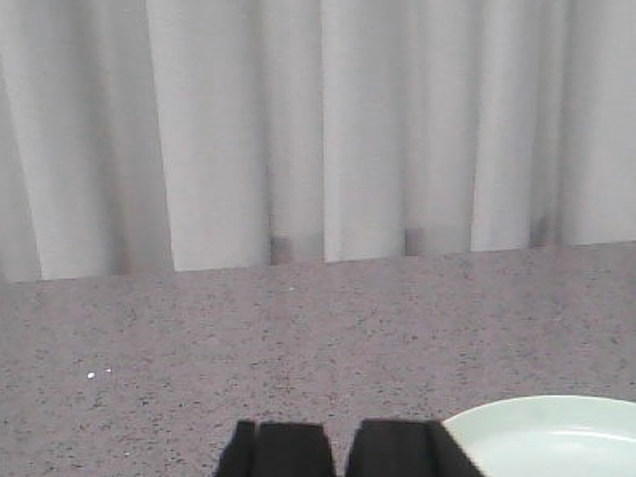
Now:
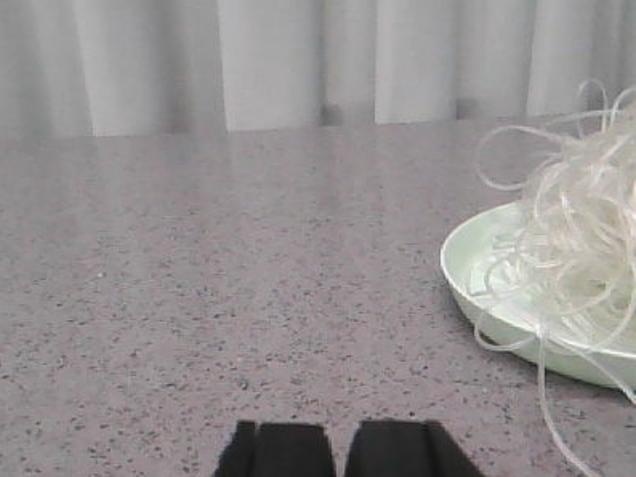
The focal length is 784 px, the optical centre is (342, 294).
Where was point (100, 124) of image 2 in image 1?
[48, 267]
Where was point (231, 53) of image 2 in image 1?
[179, 198]
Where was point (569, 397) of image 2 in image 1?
out of view
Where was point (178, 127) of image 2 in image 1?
[128, 264]
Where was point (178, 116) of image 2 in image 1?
[128, 254]
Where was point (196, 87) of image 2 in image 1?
[145, 225]
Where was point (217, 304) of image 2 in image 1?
out of view
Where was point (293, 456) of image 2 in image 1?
on the gripper
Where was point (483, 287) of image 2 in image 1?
out of view
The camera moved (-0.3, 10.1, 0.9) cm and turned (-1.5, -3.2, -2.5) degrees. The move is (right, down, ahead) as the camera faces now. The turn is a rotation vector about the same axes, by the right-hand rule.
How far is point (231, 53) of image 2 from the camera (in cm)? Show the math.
In image 1: (179, 198)
Lens distortion: small
Corrected for the turn = (179, 198) rotated by (1.5, 3.2, 2.5) degrees = (228, 172)
Parallax in y = 172 - 53 = 119 px
Pixels from centre = 172 - 294 = -122 px
Depth = (focal length × move down - pixels from centre × move ahead) / parallax = (784 × 10.1 - (-122) × 0.9) / 119 = (7918.4 - (-109.8)) / 119 = 8028.2 / 119 = 67.5 cm
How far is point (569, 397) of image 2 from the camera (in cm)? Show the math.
In image 1: out of view, so can't triangulate
Depth by eye ≈ 28.4 cm
